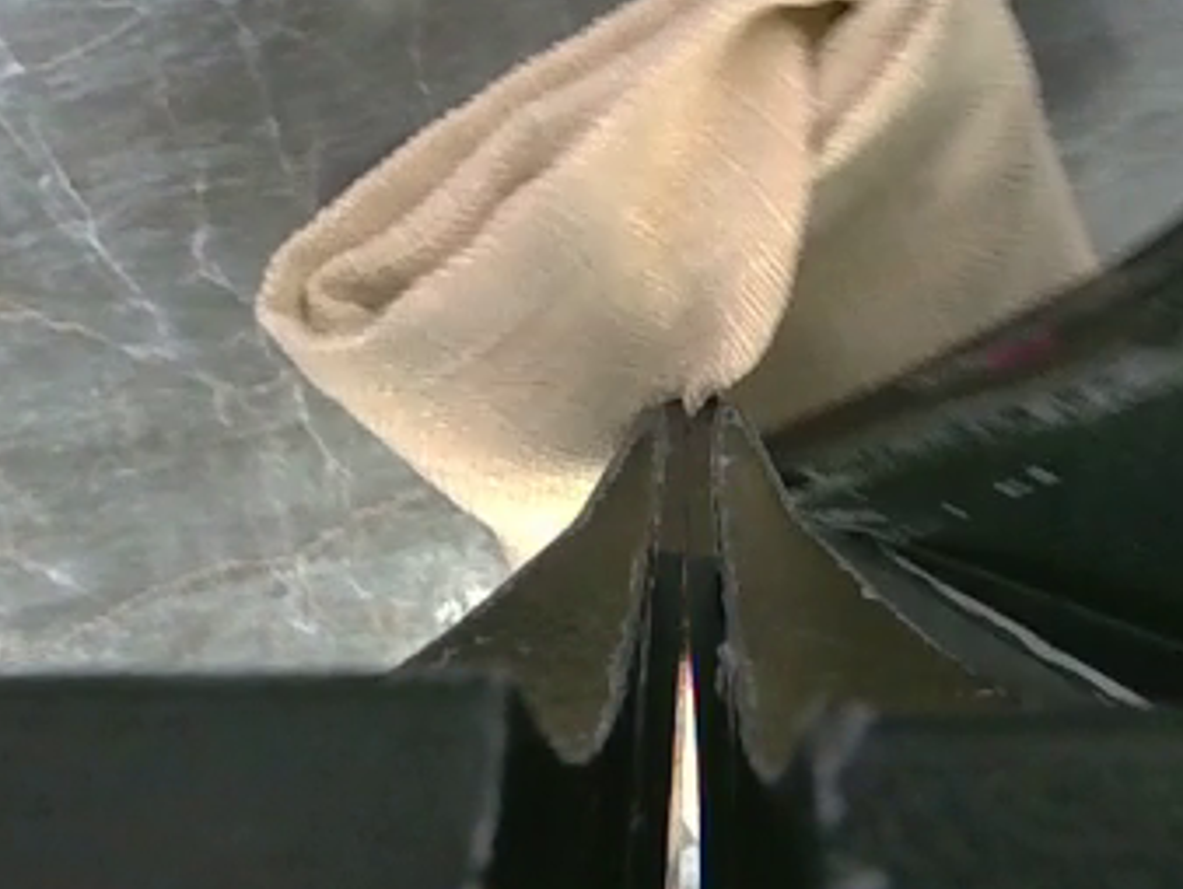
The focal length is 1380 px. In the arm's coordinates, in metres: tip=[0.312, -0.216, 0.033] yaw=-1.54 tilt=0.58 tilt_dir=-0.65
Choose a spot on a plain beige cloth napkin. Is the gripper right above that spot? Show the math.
Plain beige cloth napkin: at (775, 183)
Where the gripper would land: (616, 342)
Error right in the picture ≈ 0.011 m
Error up in the picture ≈ 0.028 m
Picture right, in the arm's axes = (cos(yaw), sin(yaw)) = (cos(-1.54), sin(-1.54)) = (0.031, -1.000)
Picture up, in the arm's axes = (-sin(yaw), cos(yaw)) = (1.000, 0.031)
Move = error right × picture right + error up × picture up = 0.011 × (0.031, -1.000) + 0.028 × (1.000, 0.031) = (0.028, -0.010) m
New position = tip + move = (0.312, -0.216) + (0.028, -0.010) = (0.340, -0.226) m
Distance to move = √(0.028² + (-0.010)²) = 0.030 m
Lined up (within 0.02 m)? 0.030 ≥ 0.02, so no
